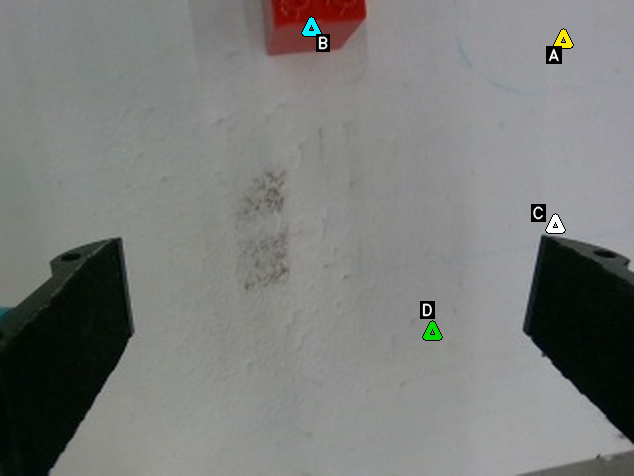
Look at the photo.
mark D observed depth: 8.3 in
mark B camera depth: 5.7 in
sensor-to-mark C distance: 8.4 in
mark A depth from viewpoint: 7.9 in
